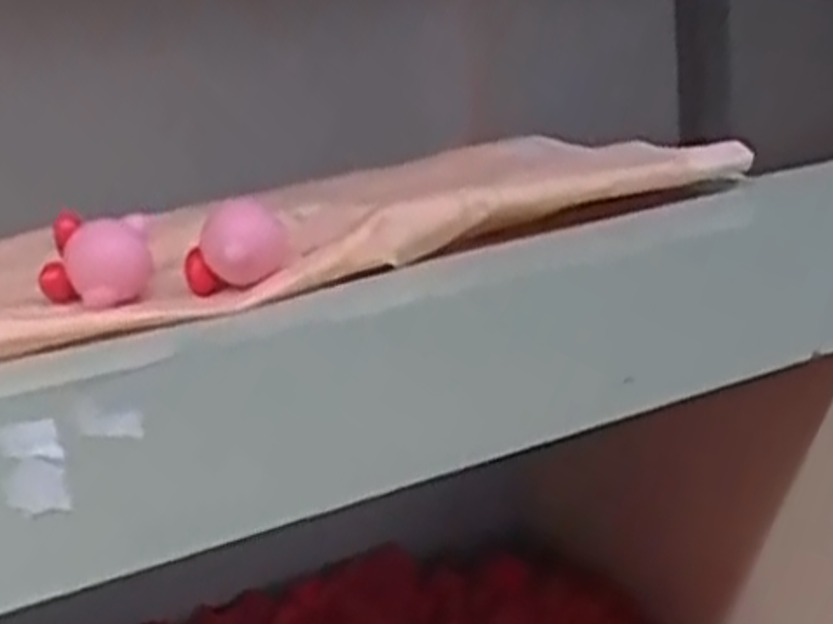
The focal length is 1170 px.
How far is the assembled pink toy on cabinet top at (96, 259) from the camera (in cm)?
40.8
